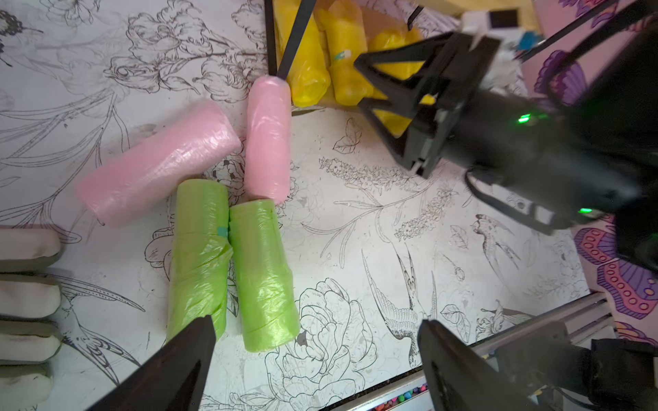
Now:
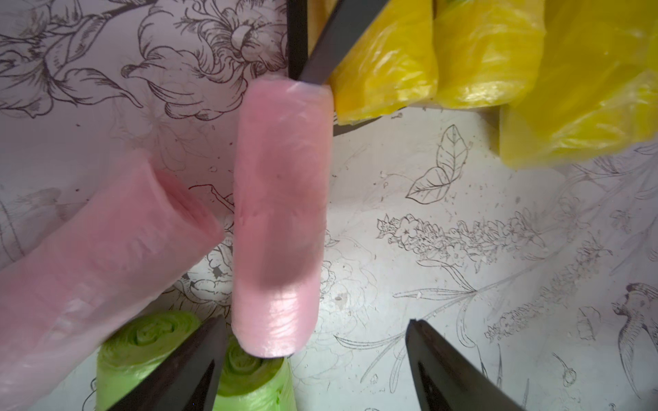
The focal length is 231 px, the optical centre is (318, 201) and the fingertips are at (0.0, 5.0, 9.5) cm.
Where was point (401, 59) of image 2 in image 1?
[313, 69]
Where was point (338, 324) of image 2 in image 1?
[302, 215]
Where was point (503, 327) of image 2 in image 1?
[405, 231]
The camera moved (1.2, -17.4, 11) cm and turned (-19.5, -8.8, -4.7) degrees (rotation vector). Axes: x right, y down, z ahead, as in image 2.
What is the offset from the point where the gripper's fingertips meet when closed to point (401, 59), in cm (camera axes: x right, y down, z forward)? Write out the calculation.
Match in image 1: (313, 69)
Lens distortion: small, but non-square pixels can throw off triangulation
Estimated depth ≈ 10.1 cm
Right of the camera ≈ 3.7 cm
Down from the camera ≈ -5.9 cm
Offset = (right, down, depth) − fingertips = (3.7, -5.9, 10.1) − (0.0, 5.0, 9.5) = (3.7, -10.9, 0.6) cm
Between the fingers? no
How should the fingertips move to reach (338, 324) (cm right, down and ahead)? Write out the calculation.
Match in image 1: (302, 215)
Lens distortion: small
With the camera's turn undone = (302, 215) rotated by (19.5, 8.8, 4.7) degrees = (340, 135)
Disparity in y = 135 − 324 = -189 px
Pixels from centre = 135 − 201 = -66 px
Depth = (focal length × move down − pixels from centre × move ahead) / disparity = (231 × (-17.4) − (-66) × 11) / (-189) = (-4019.4 − (-726)) / (-189) = -3293.4 / (-189) = 17.4 cm
Right of the camera ≈ 1.5 cm
Down from the camera ≈ 8.7 cm
Offset = (right, down, depth) − fingertips = (1.5, 8.7, 17.4) − (0.0, 5.0, 9.5) = (1.5, 3.7, 7.9) cm
Between the fingers? no
